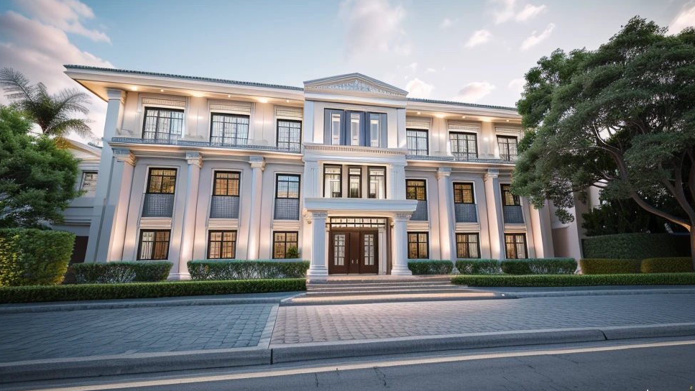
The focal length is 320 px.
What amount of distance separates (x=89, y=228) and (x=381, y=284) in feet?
58.6

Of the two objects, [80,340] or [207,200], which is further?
[207,200]

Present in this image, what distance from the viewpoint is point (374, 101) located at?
19.2 meters

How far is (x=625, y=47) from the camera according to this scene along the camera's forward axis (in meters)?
14.6

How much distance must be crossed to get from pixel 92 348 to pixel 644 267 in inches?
931

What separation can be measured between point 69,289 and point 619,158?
2409 cm

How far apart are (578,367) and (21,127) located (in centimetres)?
2206

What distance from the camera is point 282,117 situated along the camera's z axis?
20.9m

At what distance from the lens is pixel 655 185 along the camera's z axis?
14.4 meters

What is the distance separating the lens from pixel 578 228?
2146 cm

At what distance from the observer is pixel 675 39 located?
13284 mm

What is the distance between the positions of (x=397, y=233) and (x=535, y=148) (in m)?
8.37

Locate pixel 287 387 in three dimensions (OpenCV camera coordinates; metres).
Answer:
(-0.69, 2.21, 3.75)

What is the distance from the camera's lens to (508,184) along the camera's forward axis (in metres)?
22.3

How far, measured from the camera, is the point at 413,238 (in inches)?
818

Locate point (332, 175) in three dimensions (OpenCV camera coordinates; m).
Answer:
(-0.87, -1.16, 19.05)

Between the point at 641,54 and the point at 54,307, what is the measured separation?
23.1m

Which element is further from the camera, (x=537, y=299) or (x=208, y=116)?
(x=208, y=116)

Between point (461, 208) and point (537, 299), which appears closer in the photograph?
point (537, 299)

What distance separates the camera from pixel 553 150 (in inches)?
616

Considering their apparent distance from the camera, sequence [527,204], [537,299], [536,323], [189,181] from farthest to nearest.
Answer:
[527,204] > [189,181] > [537,299] > [536,323]

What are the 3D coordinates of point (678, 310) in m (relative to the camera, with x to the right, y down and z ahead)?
(8.40, 2.91, 8.03)

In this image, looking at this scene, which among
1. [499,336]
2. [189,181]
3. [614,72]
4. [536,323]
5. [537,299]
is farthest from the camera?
[189,181]
